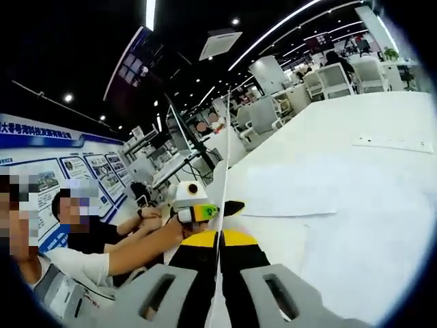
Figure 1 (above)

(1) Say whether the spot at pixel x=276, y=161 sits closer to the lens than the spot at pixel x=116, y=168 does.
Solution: Yes.
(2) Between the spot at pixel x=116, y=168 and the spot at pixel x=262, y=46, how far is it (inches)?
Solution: Approx. 252 in.
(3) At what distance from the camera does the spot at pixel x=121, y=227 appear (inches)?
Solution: Approx. 32 in.
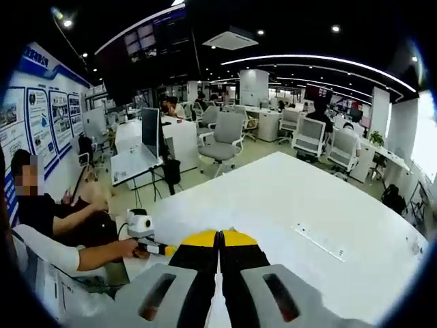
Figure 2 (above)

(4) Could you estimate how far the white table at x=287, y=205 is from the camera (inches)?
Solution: Approx. 22 in.
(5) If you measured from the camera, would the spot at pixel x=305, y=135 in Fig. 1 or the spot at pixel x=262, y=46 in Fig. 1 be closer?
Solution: The spot at pixel x=305, y=135 in Fig. 1.
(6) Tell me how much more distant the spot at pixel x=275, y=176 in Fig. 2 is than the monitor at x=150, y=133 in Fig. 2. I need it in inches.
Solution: Approx. 6 in.
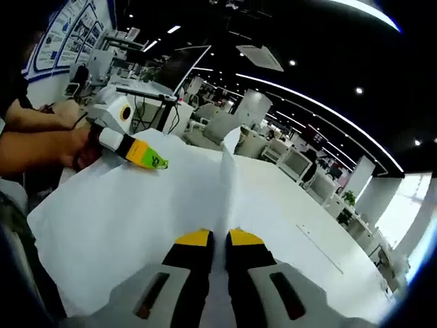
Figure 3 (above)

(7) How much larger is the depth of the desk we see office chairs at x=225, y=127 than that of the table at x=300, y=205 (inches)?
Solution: Approx. 57 in.
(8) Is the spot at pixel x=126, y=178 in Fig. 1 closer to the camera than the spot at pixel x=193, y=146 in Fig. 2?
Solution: No.
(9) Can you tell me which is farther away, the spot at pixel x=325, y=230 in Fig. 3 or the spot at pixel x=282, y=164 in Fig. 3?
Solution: The spot at pixel x=282, y=164 in Fig. 3.
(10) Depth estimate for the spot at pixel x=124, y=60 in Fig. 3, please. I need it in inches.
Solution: Approx. 98 in.
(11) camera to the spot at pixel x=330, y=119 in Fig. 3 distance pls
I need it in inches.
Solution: Approx. 148 in.
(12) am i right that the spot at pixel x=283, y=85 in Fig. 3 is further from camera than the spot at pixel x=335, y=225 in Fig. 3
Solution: Yes.
